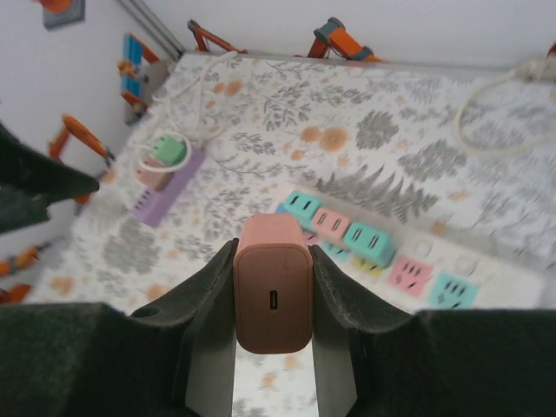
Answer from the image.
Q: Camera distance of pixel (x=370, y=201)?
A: Around 42.5 centimeters
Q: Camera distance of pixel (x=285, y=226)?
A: Around 13.5 centimeters
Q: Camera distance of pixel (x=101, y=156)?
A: Around 80.0 centimeters
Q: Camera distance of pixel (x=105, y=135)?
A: Around 79.4 centimeters
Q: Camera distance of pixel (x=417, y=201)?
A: Around 39.7 centimeters
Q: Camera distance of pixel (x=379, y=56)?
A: Around 52.6 centimeters
